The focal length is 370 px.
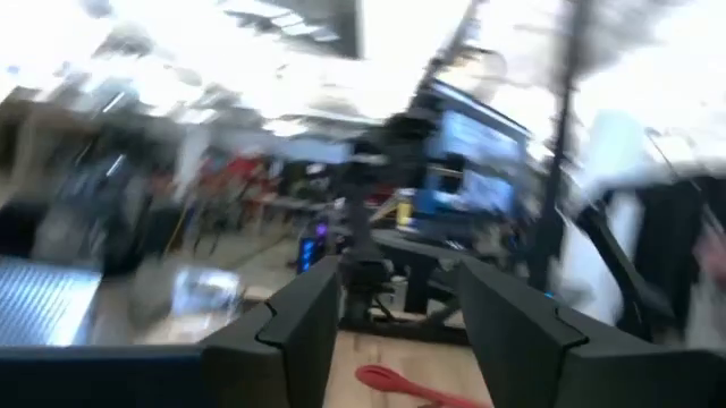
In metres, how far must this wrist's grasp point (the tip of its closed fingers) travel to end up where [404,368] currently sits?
0.414

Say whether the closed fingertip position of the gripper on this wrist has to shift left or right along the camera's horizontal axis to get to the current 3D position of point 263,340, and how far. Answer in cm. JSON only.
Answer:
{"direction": "left", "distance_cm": 2.7}

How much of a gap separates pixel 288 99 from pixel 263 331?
3995 mm

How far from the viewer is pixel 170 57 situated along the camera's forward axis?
3.565 meters

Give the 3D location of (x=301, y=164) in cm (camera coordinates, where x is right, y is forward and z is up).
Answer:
(-70.0, 396.0, 45.8)

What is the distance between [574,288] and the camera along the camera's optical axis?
808 millimetres

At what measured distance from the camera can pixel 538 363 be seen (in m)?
0.065

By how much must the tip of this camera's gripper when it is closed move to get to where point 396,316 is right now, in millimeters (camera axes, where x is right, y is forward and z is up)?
(41, 515, -167)

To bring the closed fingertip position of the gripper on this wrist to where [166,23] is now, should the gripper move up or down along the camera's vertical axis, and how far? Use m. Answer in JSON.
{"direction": "up", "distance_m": 1.720}

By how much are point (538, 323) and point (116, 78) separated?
434.7cm

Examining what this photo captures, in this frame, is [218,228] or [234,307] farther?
[218,228]

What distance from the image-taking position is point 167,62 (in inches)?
140.60

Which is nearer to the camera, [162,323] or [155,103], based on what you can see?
[162,323]

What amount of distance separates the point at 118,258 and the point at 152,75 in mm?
3943

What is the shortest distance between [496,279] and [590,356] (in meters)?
0.034

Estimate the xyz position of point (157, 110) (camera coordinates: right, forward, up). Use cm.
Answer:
(-208.5, 363.4, 96.7)

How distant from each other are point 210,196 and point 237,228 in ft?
1.439

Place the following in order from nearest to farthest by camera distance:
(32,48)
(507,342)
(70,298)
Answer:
1. (507,342)
2. (70,298)
3. (32,48)

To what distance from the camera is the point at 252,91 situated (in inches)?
148.71

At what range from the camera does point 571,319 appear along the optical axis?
6.7 cm

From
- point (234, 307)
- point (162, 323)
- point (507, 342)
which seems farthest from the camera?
point (234, 307)

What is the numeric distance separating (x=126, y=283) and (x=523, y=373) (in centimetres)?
39.1

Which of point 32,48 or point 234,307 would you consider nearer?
point 234,307

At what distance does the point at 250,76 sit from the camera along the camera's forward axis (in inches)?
145.71

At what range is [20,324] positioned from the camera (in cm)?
30.8

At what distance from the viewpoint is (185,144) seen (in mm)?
3796

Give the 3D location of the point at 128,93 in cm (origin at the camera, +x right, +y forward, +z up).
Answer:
(-227.7, 348.8, 109.3)
